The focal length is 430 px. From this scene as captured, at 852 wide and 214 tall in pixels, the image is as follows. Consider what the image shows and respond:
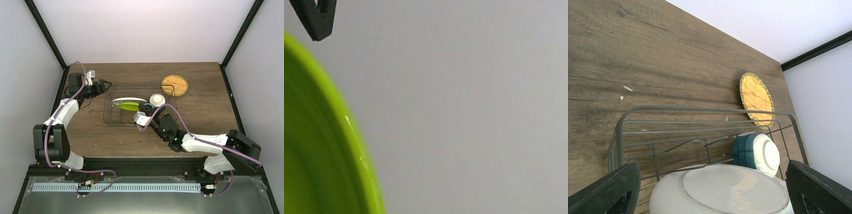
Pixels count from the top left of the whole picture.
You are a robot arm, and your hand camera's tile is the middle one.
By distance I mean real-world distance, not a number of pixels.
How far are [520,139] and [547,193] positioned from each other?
81 millimetres

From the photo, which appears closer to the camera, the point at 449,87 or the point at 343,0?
the point at 449,87

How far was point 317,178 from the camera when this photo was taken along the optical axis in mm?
131

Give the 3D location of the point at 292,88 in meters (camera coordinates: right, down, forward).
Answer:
(-0.042, -0.006, 0.129)

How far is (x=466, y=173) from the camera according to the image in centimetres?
61.4

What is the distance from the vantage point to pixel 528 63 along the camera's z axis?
61.8 centimetres

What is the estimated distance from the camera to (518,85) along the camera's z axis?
61.7 centimetres

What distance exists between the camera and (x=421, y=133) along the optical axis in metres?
0.640

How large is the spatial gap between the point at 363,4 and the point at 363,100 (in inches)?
6.21

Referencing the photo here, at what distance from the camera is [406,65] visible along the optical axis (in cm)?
66.4

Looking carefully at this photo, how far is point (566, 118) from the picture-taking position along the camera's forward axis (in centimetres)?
59.4

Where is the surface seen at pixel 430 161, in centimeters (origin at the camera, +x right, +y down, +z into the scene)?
(0.5, 8.0, 63.0)

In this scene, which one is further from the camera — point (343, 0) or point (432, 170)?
point (343, 0)

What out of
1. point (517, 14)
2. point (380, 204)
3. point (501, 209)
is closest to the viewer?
point (380, 204)

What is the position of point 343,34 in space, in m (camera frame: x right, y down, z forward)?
(-0.138, -0.119, 0.700)

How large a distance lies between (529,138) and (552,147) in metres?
0.032

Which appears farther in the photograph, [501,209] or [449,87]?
[449,87]

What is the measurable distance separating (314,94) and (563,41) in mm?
558

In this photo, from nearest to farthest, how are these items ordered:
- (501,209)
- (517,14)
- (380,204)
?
(380,204)
(501,209)
(517,14)

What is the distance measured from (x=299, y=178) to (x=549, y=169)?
501mm

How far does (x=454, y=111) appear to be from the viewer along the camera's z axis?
0.633 meters

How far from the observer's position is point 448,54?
64.9 centimetres
